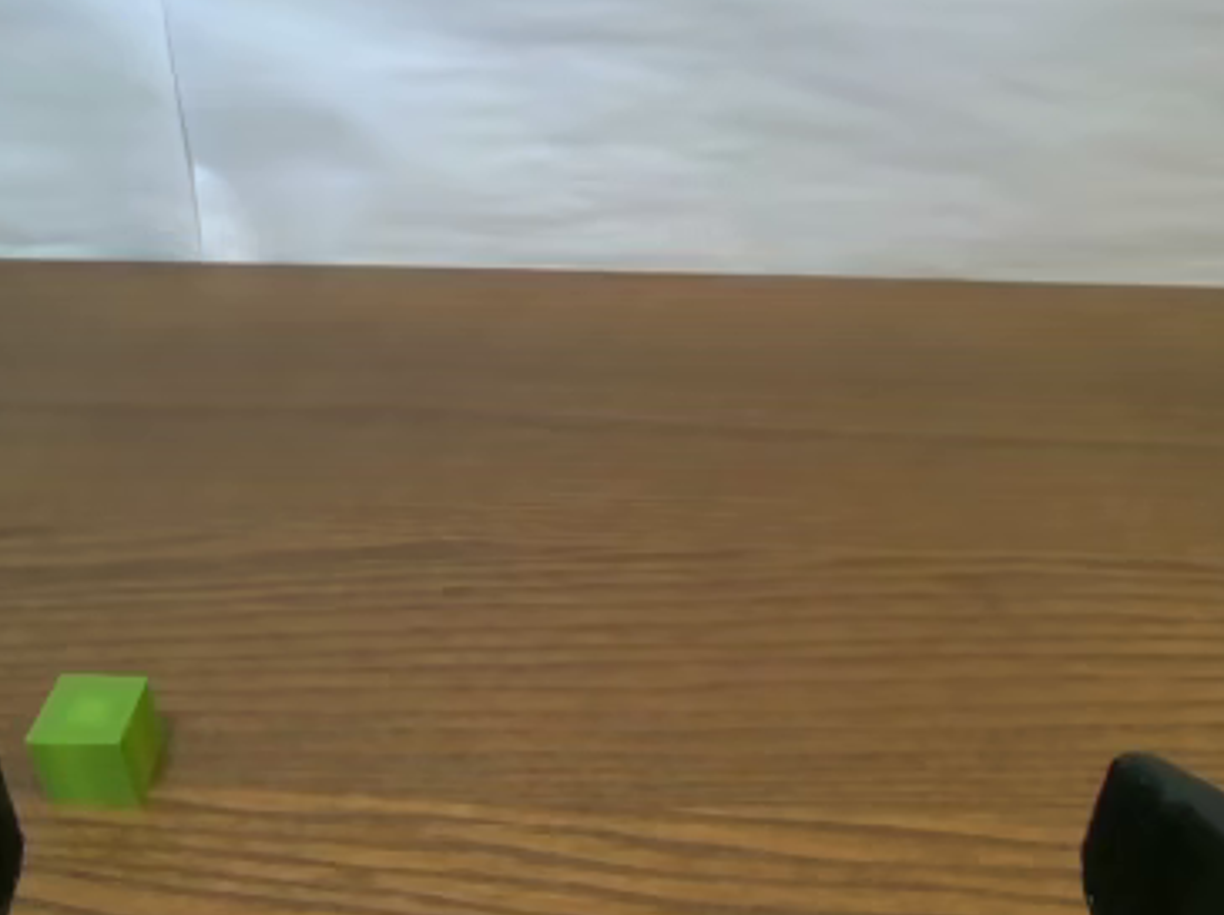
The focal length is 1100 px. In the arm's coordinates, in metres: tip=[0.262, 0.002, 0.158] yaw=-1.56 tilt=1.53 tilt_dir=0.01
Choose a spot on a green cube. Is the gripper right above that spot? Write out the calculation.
Green cube: pixel (98, 728)
Going straight down, the gripper lands: below the picture
Error right in the picture ~ -0.123 m
Error up in the picture ~ 0.148 m
Picture right, in the arm's axes = (cos(yaw), sin(yaw)) = (cos(-1.56), sin(-1.56)) = (0.011, -1.000)
Picture up, in the arm's axes = (-sin(yaw), cos(yaw)) = (1.000, 0.011)
Move = error right * picture right + error up * picture up = -0.123 * (0.011, -1.000) + 0.148 * (1.000, 0.011) = (0.147, 0.125) m
Target = tip + move = (0.262, 0.002) + (0.147, 0.125) = (0.409, 0.127) m
Distance to move = sqrt(0.147**2 + 0.125**2) = 0.193 m
Lined up (within 0.02 m)? 0.193 >= 0.02, so no
